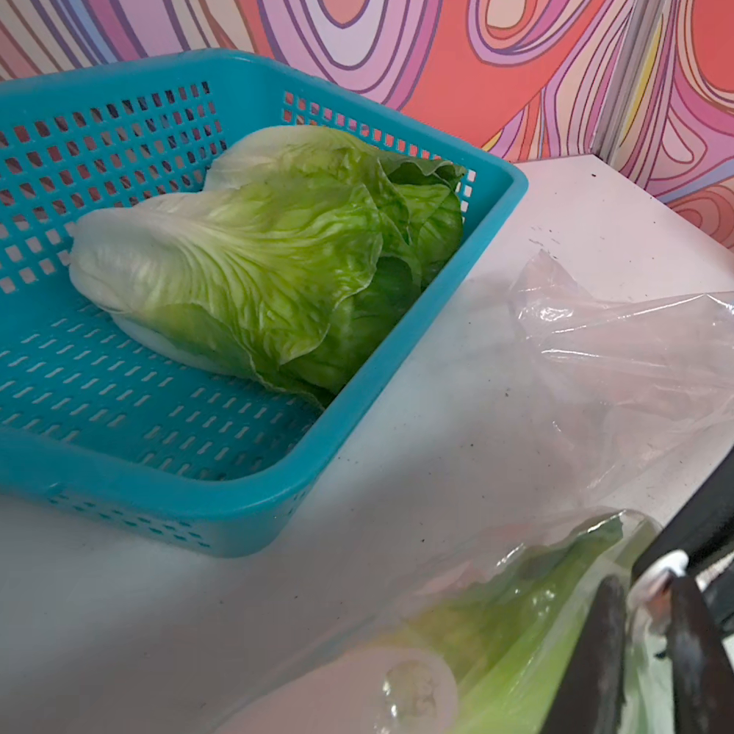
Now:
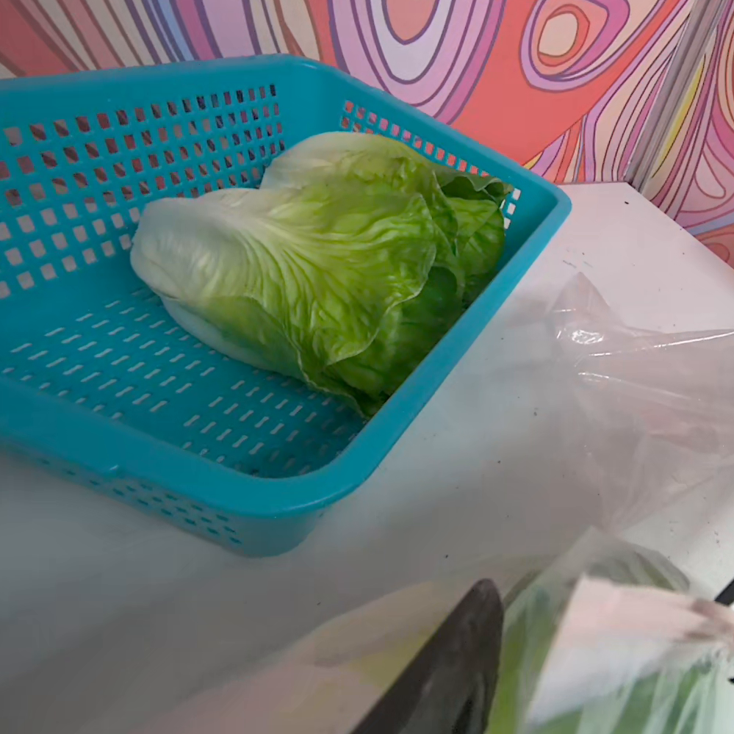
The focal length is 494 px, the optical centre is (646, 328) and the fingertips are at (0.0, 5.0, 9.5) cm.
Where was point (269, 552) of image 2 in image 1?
[241, 551]
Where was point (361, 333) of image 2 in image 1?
[312, 329]
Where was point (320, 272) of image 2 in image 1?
[265, 273]
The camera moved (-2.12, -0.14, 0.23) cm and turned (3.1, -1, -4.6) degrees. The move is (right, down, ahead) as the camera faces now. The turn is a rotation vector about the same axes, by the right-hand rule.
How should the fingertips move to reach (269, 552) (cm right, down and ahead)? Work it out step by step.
Same point in image 1: (241, 551)
Lens distortion: small
Corrected for the turn = (241, 551) rotated by (-3.1, 1, 4.6) degrees = (228, 547)
Disparity in x = 228 - 269 = -41 px
Pixels from centre = 228 - 646 = -418 px
Depth = (focal length × move right - pixels from centre × move ahead) / disparity = (494 × (-2.12) - (-418) × 0.23) / (-41) = (-1047.28 - (-96.14)) / (-41) = -951.14 / (-41) = 23.2 cm
Right of the camera ≈ -17.7 cm
Down from the camera ≈ 9.9 cm
Offset = (right, down, depth) - fingertips = (-17.7, 9.9, 23.2) - (0.0, 5.0, 9.5) = (-17.7, 4.9, 13.7) cm
Would closing now pinch that exact spot? no
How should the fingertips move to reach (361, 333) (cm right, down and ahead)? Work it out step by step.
Same point in image 1: (312, 329)
Lens distortion: small
Corrected for the turn = (312, 329) rotated by (-3.1, 1, 4.6) degrees = (324, 329)
Disparity in x = 324 - 361 = -37 px
Pixels from centre = 324 - 646 = -322 px
Depth = (focal length × move right - pixels from centre × move ahead) / disparity = (494 × (-2.12) - (-322) × 0.23) / (-37) = (-1047.28 - (-74.06)) / (-37) = -973.22 / (-37) = 26.3 cm
Right of the camera = (x - centre x) × depth / focal length = (361 - 646) × 26.3 / 494 = -15.2 cm
Down from the camera = (y - centre y) × depth / focal length = (333 - 328) × 26.3 / 494 = 0.3 cm
Offset = (right, down, depth) - fingertips = (-15.2, 0.3, 26.3) - (0.0, 5.0, 9.5) = (-15.2, -4.7, 16.8) cm
Would closing now pinch that exact spot? no
